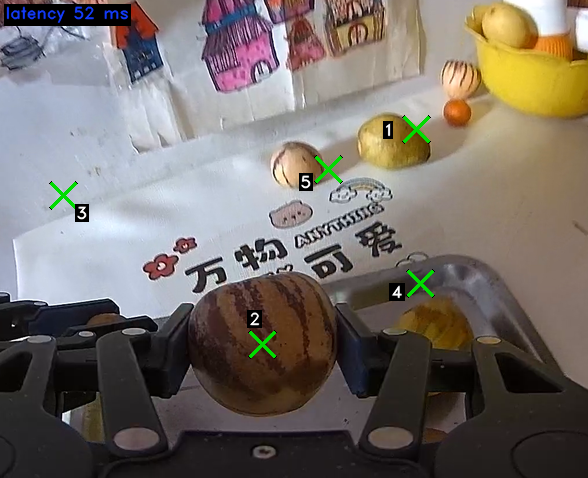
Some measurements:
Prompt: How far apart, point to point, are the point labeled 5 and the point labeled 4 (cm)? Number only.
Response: 18

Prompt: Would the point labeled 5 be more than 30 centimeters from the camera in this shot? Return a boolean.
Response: True

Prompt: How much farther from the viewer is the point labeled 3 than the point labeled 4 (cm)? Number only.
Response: 13

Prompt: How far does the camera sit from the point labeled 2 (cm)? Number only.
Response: 11

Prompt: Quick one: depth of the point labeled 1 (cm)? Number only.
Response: 40

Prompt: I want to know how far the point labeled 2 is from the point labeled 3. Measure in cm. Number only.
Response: 42

